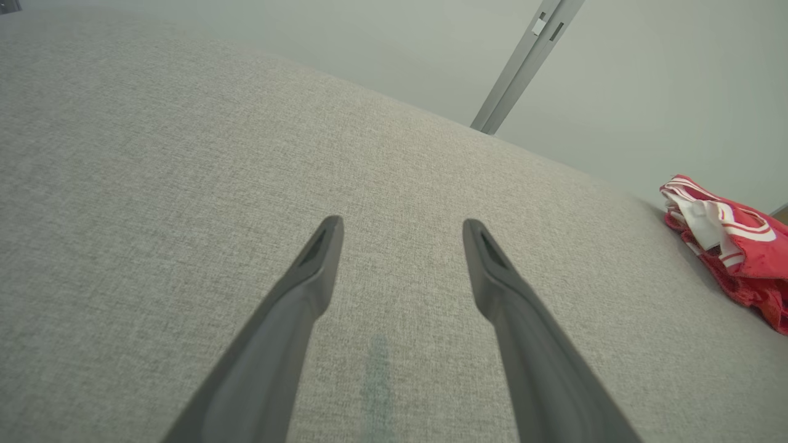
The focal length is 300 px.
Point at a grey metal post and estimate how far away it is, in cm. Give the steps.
Location: (523, 61)
Edge pixels: (512, 53), (537, 70)
Size in pixels = √((537 − 512)² + (70 − 53)²) = 30 px
Physical size ≈ 6.1 cm
Distance = focal length × physical size ÷ size in pixels = 300 × 6.1 ÷ 30 = 61.0 cm
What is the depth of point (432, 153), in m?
0.280
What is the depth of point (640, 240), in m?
0.308
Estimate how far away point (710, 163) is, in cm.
69.7
